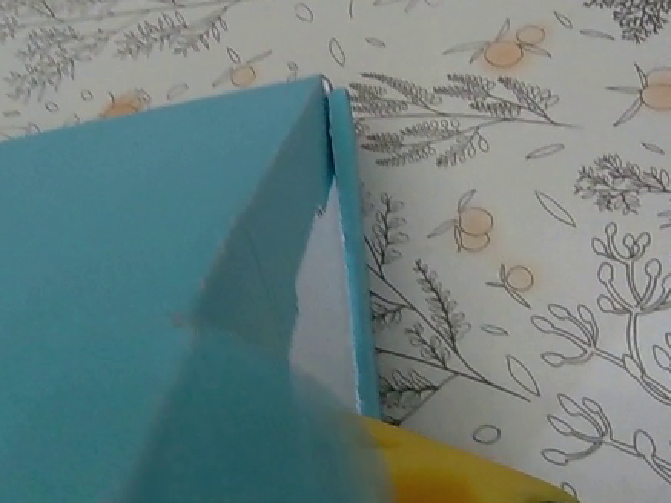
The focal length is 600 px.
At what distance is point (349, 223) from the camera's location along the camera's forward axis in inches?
6.36

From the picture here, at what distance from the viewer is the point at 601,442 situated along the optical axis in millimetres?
147

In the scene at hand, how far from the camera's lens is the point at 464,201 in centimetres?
17.7

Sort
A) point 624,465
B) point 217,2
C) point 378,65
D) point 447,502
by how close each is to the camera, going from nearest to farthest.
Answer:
point 447,502
point 624,465
point 378,65
point 217,2

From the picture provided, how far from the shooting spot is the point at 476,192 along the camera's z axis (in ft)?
0.581

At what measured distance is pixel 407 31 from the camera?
0.205 m

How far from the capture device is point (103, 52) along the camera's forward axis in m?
0.233

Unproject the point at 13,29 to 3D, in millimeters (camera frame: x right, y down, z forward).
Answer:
(-143, -98, 251)

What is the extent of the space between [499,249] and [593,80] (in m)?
0.062

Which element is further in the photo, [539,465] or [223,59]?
[223,59]

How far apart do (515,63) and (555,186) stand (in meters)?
0.045

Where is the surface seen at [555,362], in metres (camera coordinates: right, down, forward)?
(0.055, 0.028, 0.155)

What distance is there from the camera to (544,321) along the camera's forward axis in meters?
0.160

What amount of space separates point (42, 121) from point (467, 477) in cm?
21.5

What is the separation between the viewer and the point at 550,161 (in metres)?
0.176

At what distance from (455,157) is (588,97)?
43 millimetres

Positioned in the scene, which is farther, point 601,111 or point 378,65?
point 378,65

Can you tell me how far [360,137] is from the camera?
19.3 cm

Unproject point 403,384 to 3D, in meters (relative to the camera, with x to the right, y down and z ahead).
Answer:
(0.017, 0.035, 0.161)

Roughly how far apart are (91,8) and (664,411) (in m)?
0.251

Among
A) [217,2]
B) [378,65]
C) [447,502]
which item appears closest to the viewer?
[447,502]

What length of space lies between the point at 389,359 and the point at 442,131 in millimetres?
73

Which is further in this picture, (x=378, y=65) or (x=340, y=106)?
(x=378, y=65)
